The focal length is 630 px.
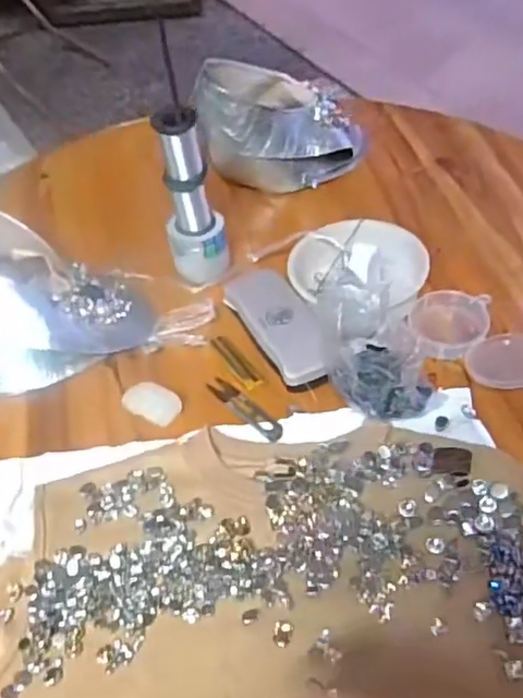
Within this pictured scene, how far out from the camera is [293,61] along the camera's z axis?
8.414 ft

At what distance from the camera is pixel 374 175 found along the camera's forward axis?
2.825ft

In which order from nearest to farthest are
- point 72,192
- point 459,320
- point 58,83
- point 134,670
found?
point 134,670, point 459,320, point 72,192, point 58,83

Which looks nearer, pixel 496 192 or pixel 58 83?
pixel 496 192

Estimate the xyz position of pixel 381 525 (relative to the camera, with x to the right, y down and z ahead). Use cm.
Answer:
(10.0, 14.7, 49.9)

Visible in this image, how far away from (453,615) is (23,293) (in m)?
0.486

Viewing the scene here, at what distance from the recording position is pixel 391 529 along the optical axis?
0.496 metres

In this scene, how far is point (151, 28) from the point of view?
2342 mm

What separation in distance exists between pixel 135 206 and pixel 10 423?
35.2 centimetres

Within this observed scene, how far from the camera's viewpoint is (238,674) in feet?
1.405

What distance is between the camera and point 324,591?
0.468 meters

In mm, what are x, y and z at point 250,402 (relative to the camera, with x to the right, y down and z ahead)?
(-10, 56, 618)

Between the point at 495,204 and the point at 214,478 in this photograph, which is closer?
the point at 214,478

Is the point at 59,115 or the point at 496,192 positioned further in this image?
the point at 59,115

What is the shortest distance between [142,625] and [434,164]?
683 millimetres

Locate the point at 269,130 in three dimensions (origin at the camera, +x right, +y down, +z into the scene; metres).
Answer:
(0.013, -0.248, 0.802)

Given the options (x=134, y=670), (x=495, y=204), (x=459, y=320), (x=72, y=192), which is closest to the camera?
(x=134, y=670)

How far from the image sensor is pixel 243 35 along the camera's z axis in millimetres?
2675

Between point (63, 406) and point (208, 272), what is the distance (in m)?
0.215

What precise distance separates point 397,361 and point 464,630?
0.235 meters

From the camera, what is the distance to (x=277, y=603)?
0.465m

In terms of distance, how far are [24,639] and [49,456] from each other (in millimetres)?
179

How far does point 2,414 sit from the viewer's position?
0.636 meters
